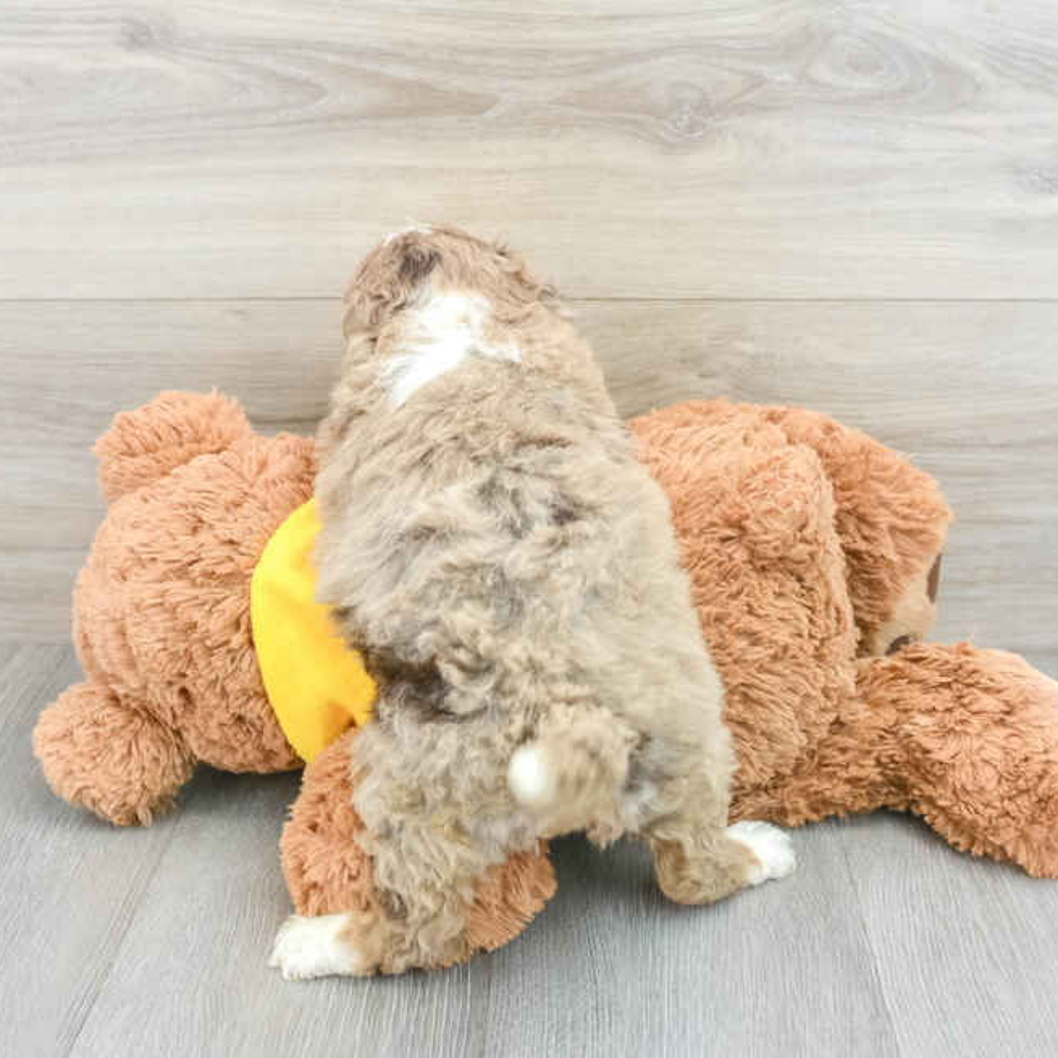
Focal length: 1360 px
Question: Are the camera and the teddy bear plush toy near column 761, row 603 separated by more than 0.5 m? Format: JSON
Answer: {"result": true}

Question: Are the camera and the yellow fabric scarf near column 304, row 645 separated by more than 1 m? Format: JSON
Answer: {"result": false}

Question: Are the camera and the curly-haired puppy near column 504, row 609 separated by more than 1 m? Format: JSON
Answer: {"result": false}

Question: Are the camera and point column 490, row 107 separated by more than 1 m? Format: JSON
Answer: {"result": false}

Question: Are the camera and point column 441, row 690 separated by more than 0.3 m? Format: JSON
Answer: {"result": true}

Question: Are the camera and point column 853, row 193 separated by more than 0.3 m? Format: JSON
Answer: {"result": true}

